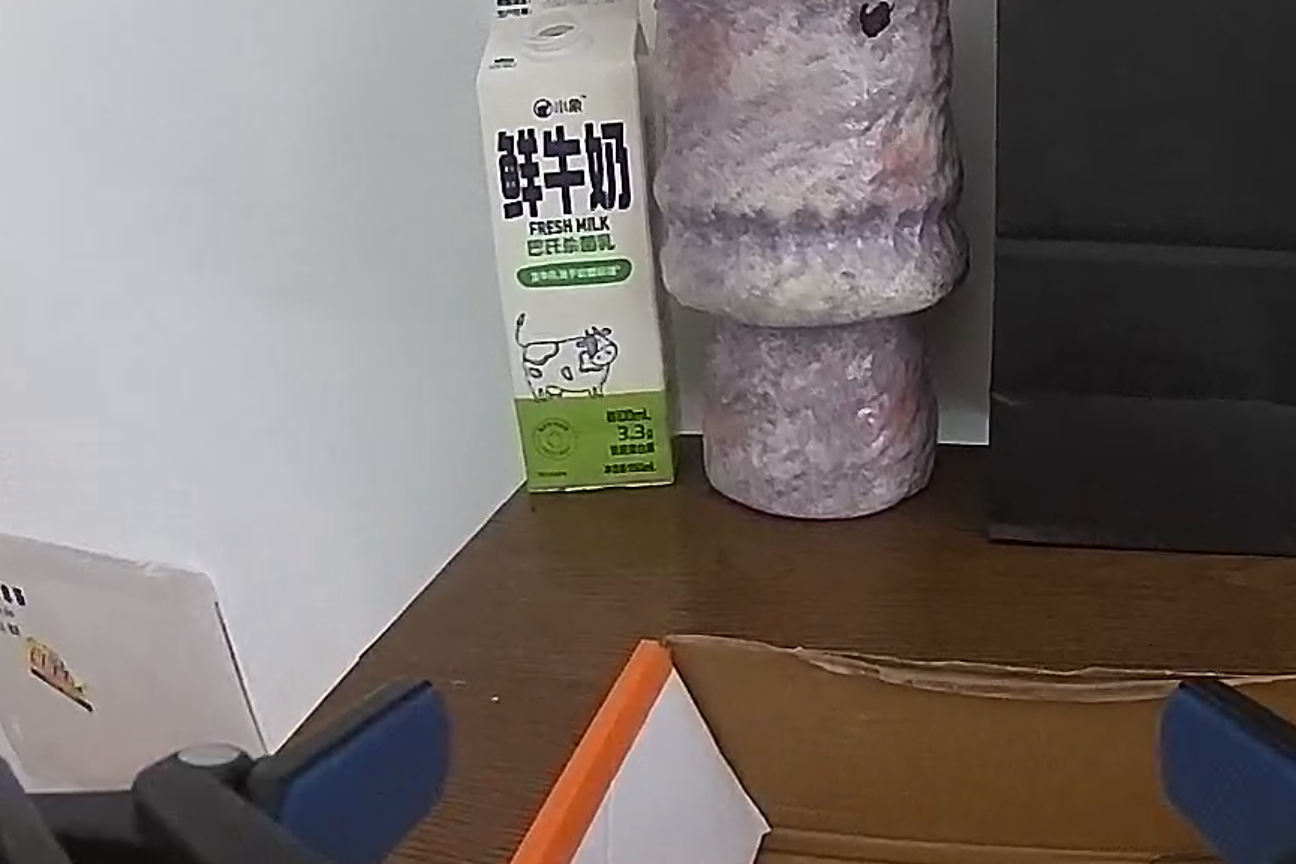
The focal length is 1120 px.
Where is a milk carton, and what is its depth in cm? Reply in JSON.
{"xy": [577, 247], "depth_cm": 49.3}
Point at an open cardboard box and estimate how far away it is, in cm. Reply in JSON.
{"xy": [967, 729], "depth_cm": 27.9}
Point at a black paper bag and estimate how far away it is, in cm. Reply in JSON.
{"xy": [1295, 157], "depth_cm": 39.8}
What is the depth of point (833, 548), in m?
0.480
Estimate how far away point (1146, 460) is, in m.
0.449
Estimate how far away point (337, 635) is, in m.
0.755
